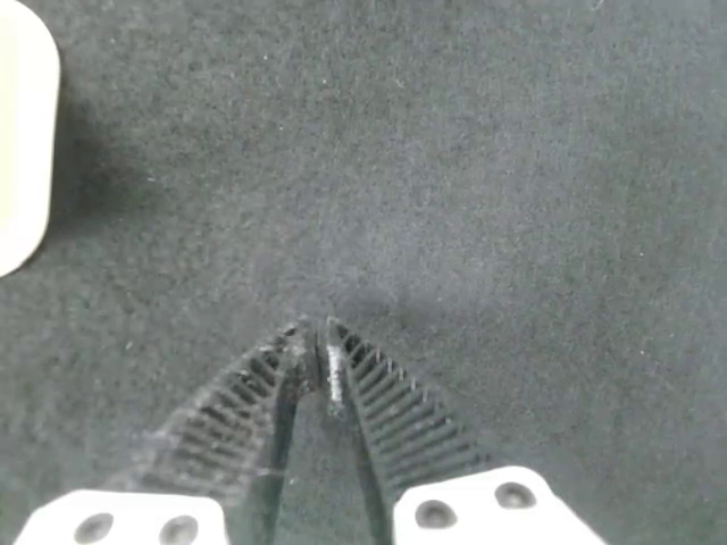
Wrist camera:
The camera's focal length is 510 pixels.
Estimate how far from the lens the point at 444,275 is. Roughly is fine. Tell me briefly.
It's 14cm away.
Compute the depth of the point at 491,128 in camera coordinates. Roughly is fine. Tell me briefly.
About 15cm.
Need depth of the point at 92,361 from the camera. Roughly is fine. Tell me briefly.
Depth: 13cm.
depth of the point at 47,253
Roughly is fine. Tell me briefly.
I'd say 13cm.
Depth reading at the point at 512,135? Roughly is fine. Tell me briefly.
15cm, roughly.
How far away from the viewer does the point at 581,175 sit? Roughly is fine. Tell me briefly.
About 15cm.
